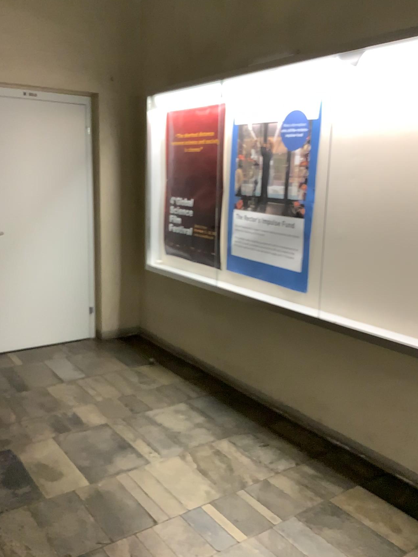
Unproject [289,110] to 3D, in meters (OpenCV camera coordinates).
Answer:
(0.48, -1.00, 3.12)

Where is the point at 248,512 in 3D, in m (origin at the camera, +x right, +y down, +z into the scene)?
(0.18, 1.09, 2.49)

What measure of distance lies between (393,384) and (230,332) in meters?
1.41

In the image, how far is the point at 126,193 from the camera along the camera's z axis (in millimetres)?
4827

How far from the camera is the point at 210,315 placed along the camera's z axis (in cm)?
408

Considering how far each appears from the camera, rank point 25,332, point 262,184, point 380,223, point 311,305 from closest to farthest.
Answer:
point 380,223 → point 311,305 → point 262,184 → point 25,332

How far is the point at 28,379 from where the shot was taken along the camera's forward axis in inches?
158

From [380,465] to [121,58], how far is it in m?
3.80

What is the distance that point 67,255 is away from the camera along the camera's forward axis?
4.78 meters

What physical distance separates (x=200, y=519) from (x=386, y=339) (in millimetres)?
1260

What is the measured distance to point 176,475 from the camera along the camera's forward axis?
278 cm

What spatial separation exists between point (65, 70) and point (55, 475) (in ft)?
10.5

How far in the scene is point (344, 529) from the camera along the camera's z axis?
238cm

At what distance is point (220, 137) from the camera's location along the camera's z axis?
373 centimetres

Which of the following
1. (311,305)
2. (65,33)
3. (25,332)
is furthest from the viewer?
(25,332)

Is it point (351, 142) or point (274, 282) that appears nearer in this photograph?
point (351, 142)

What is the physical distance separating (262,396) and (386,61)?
2.21 meters

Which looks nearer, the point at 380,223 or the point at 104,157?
the point at 380,223

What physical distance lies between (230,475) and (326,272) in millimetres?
1221

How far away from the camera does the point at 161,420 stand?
133 inches

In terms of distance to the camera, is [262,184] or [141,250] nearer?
[262,184]

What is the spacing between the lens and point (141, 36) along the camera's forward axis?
180 inches

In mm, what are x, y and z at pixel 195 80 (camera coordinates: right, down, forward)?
(-99, -1500, 3994)
